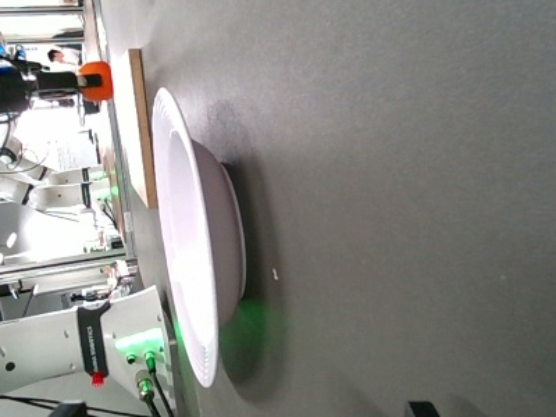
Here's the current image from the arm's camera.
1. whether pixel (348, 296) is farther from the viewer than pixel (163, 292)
no
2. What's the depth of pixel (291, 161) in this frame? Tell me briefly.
Approximately 25.6 cm.
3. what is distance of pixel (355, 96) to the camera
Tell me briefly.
That's 19.0 cm.
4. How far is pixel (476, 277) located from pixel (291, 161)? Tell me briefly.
It comes to 13.1 cm.
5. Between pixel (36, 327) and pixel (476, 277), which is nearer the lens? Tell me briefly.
pixel (476, 277)
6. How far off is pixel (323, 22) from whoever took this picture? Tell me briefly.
Roughly 20.6 cm.
